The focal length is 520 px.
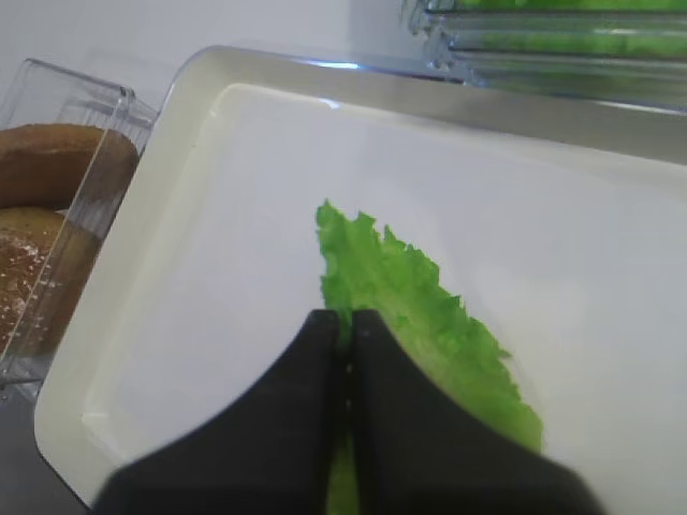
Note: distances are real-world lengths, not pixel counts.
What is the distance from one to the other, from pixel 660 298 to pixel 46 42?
51.5 cm

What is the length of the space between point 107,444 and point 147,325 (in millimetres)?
70

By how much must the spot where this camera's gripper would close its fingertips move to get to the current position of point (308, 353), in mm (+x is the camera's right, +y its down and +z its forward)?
(-6, -5, -28)

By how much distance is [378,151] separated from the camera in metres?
0.26

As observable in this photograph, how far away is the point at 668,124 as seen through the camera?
0.18 m

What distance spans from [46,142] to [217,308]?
0.416 feet

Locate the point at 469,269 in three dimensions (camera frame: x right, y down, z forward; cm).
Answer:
(5.2, 1.2, 22.0)

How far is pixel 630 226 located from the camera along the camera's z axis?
0.632 ft

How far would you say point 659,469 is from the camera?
0.17 meters

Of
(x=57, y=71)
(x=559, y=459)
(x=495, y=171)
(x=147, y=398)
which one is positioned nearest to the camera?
(x=559, y=459)

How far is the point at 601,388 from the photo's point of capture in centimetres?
18.4

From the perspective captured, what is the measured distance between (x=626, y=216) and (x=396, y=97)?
11.3 cm

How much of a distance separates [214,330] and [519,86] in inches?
7.58

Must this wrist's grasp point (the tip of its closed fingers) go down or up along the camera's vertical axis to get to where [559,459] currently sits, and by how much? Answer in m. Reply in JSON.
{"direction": "down", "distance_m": 0.051}

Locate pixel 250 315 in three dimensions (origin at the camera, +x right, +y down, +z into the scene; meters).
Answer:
(-0.050, 0.039, 0.273)

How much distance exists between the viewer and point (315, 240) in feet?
0.87

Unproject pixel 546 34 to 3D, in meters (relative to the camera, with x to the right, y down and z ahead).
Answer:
(0.063, -0.065, 0.166)

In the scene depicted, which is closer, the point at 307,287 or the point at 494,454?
the point at 494,454

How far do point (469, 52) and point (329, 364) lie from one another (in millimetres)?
139

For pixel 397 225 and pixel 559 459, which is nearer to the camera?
pixel 559 459

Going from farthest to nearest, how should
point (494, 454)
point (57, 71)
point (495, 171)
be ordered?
1. point (57, 71)
2. point (495, 171)
3. point (494, 454)

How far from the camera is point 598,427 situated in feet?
0.60

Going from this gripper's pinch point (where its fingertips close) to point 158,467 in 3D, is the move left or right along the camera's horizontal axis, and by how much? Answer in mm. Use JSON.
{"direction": "left", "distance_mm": 20}

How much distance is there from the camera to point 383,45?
0.908 ft

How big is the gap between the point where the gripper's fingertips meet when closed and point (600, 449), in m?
0.11

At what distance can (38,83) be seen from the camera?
1.257 ft
